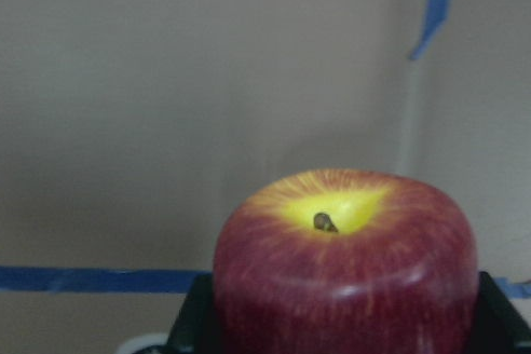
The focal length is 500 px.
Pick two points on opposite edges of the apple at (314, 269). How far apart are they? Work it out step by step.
Actual size ≈ 7.3 cm
Edges: (213, 269), (477, 269)
Size in pixels = 477 − 213 = 264 px
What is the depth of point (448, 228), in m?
0.14
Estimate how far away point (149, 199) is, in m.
0.20
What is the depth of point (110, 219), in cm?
20.2
